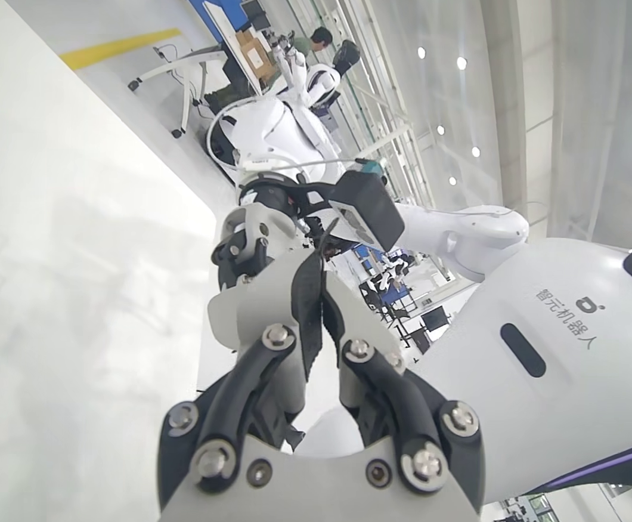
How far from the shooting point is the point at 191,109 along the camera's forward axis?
265.0 centimetres

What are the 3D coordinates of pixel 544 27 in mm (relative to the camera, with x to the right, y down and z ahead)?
(2674, -2767, 3102)

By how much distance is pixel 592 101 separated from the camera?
3.016 metres

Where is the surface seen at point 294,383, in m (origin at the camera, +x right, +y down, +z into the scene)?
(-0.007, 0.040, 0.091)

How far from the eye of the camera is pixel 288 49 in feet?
6.848

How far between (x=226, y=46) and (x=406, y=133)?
465.8 cm

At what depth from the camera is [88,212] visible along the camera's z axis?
0.370m

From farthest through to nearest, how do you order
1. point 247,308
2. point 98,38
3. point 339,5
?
point 339,5, point 98,38, point 247,308

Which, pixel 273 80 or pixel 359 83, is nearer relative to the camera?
pixel 273 80

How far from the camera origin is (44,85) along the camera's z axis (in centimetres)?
40.2

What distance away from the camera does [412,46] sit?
4.948m

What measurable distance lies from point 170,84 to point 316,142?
2907 millimetres

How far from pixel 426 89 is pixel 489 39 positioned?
1.563m

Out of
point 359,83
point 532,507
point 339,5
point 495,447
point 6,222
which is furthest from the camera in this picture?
point 359,83

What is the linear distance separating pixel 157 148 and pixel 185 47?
7.871 feet

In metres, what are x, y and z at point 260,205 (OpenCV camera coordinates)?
(-0.047, -0.048, 0.248)

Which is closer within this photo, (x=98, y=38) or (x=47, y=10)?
(x=47, y=10)

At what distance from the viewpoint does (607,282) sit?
0.958 feet

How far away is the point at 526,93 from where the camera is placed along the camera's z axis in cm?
372.8

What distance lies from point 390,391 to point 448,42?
5.827m

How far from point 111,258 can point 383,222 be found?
35.2 cm

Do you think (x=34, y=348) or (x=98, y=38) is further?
(x=98, y=38)

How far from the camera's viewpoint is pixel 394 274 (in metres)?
5.280
